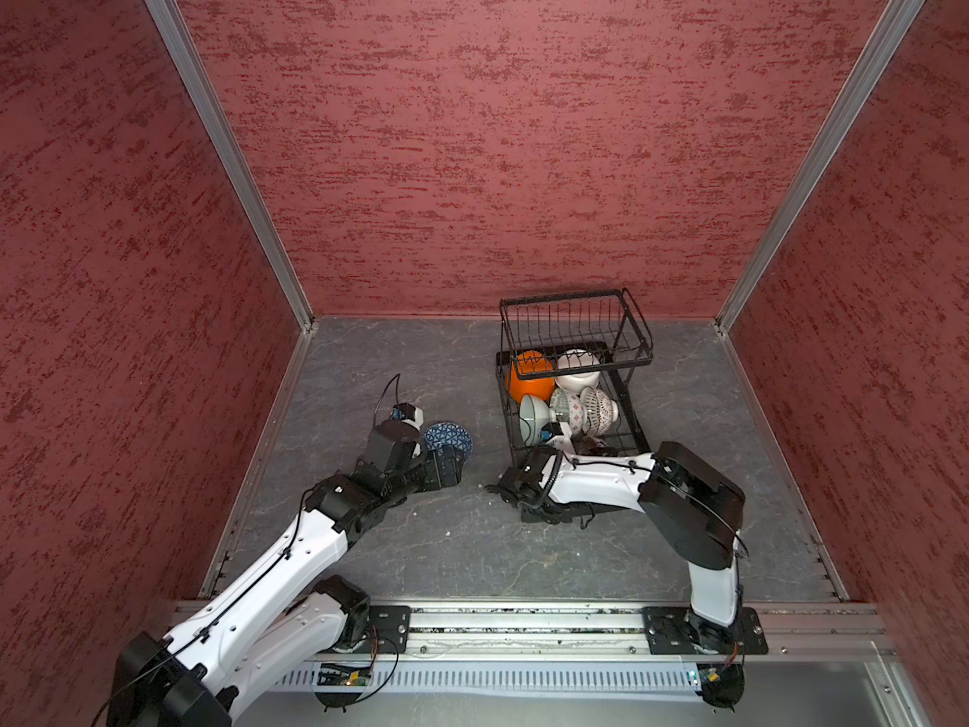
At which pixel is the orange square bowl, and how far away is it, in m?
(544, 389), 1.003 m
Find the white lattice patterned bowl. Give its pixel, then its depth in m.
(599, 409), 0.922 m
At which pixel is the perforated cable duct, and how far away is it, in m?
(677, 676), 0.718 m
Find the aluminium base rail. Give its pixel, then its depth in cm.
(437, 629), 76.4 cm
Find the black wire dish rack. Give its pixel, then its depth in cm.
(544, 338), 92.7 cm
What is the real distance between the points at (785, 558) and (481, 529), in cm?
58.8
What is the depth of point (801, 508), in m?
0.951
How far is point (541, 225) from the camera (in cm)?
103.5
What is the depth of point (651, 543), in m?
0.856
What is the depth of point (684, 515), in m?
0.484
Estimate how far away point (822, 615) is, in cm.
78.6
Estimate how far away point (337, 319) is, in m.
1.238
